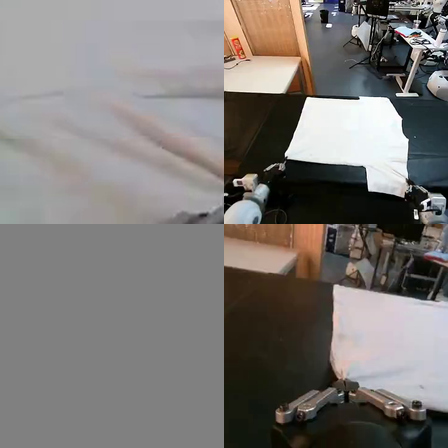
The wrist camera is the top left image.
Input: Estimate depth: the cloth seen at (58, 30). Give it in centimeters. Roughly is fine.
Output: 38 centimeters
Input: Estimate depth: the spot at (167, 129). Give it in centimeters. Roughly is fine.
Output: 28 centimeters
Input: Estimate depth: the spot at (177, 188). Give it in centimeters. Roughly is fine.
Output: 25 centimeters
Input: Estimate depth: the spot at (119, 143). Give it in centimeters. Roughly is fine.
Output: 28 centimeters
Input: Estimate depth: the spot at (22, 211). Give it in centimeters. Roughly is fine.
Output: 26 centimeters
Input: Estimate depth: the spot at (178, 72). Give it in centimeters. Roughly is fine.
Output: 32 centimeters
